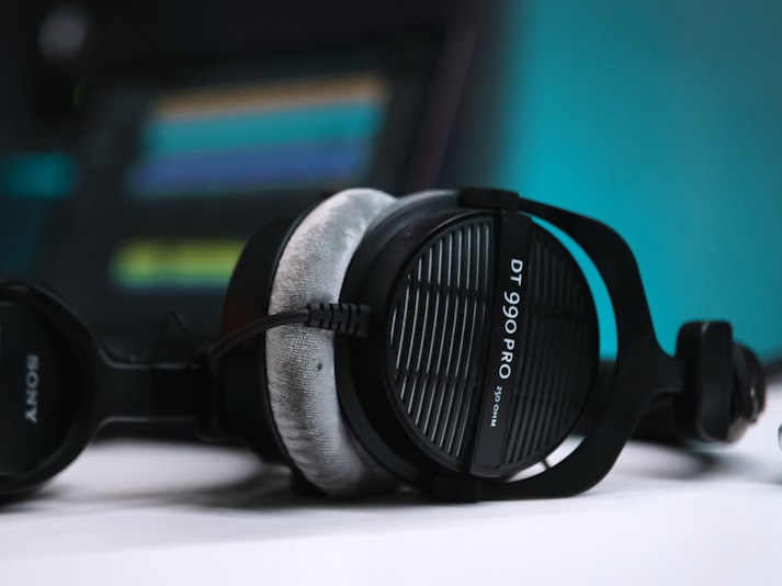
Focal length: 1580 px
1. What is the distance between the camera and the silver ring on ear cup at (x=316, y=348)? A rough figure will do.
About 50 centimeters
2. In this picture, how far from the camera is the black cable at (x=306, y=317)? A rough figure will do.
About 49 centimeters
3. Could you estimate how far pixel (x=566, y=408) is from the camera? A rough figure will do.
About 53 centimeters
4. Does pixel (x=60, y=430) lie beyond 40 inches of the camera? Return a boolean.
False
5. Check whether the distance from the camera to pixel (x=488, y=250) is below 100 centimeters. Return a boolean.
True
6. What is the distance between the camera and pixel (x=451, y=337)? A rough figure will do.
About 51 centimeters
